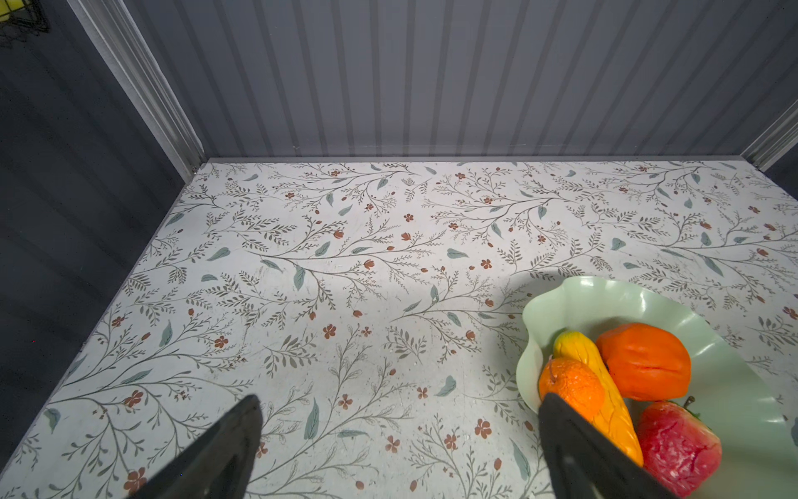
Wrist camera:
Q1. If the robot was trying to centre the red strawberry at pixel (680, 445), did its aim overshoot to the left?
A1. Yes.

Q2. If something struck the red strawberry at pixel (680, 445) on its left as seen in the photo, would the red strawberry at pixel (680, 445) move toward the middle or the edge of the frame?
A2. The edge.

